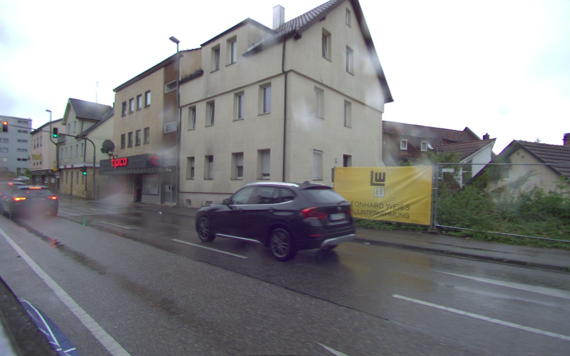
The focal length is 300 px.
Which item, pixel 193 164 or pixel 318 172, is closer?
pixel 318 172

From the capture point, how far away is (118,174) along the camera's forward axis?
73.7 feet

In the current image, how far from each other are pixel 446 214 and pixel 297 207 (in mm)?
6249

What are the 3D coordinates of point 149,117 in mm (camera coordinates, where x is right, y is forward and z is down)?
(-9580, 21694, -4240)

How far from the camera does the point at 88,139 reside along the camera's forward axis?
3055 centimetres

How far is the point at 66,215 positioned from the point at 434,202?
16.4 metres

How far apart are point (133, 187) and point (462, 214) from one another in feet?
72.7

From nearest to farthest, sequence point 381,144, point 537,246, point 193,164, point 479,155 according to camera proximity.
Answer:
point 537,246 < point 193,164 < point 381,144 < point 479,155

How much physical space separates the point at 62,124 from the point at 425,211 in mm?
50683

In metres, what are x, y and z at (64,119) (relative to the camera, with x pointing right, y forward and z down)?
(-26.13, 35.84, -6.81)

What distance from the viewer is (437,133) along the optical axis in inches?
1396

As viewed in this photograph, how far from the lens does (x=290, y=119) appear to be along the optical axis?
1237 centimetres

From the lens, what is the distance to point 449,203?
956cm

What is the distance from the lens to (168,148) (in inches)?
785

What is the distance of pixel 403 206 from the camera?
9.34 meters

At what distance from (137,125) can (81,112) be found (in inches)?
627

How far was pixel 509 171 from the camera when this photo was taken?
1488cm

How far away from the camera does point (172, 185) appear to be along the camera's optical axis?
19.5 m

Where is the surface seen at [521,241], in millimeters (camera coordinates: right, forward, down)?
(5959, 7340, 1552)

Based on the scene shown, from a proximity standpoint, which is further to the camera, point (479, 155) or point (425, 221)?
point (479, 155)

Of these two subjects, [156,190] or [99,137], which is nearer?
[156,190]

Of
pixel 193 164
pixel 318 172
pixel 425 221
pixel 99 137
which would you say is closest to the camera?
pixel 425 221

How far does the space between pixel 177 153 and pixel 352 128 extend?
1035 centimetres
